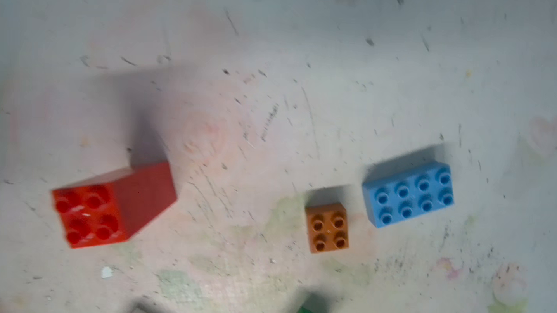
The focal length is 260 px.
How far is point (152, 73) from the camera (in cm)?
19.9
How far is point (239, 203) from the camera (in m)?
0.23
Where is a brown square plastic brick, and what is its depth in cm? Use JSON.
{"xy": [327, 227], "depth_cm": 21.3}
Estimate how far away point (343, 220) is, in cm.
20.9
